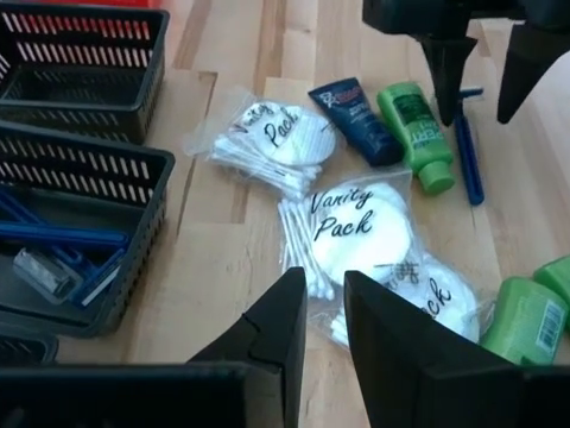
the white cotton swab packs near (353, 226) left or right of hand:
right
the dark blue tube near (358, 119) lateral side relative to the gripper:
right
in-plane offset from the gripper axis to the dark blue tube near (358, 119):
41 mm right, 25 mm up
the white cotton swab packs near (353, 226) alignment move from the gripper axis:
27 mm right, 29 mm down
